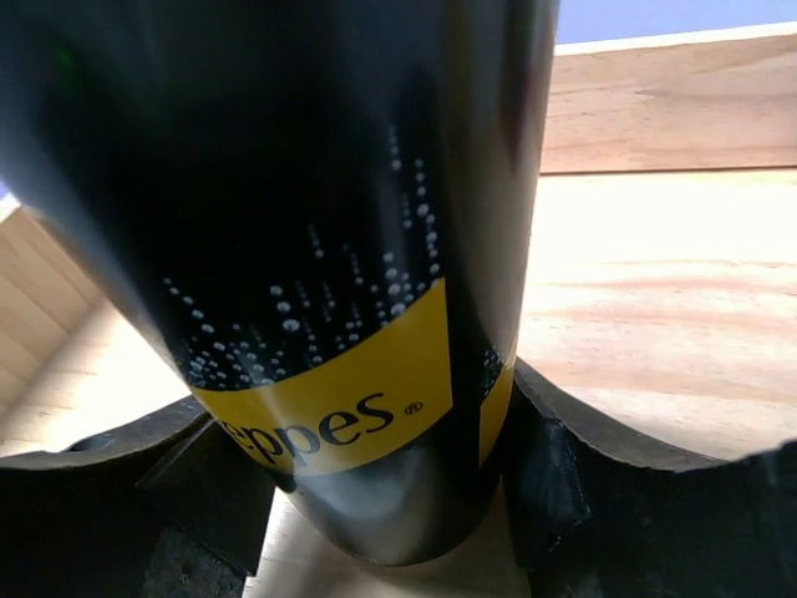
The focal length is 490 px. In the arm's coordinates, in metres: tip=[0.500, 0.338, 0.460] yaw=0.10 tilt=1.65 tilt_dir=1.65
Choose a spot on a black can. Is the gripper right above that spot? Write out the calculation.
Black can: at (292, 183)
Where the gripper would land: (401, 385)
Offset right in the image ≈ 0.014 m (measured in the arm's xy plane; from this camera angle, the point appears left of the landing spot)
Offset up in the image ≈ -0.053 m (measured in the arm's xy plane; from this camera angle, the point appears above the landing spot)
Image right, in the arm's axes = (cos(yaw), sin(yaw)) = (cos(0.10), sin(0.10)) = (0.995, 0.100)
Image up, in the arm's axes = (-sin(yaw), cos(yaw)) = (-0.100, 0.995)
Move = offset right × image right + offset up × image up = 0.014 × (0.995, 0.100) + (-0.053) × (-0.100, 0.995) = (0.019, -0.051) m
Goal = tip + move = (0.500, 0.338) + (0.019, -0.051) = (0.519, 0.287) m
Length of the move = √(0.019² + (-0.051)²) = 0.054 m
Lined up (within 0.02 m)? 0.054 ≥ 0.02, so no
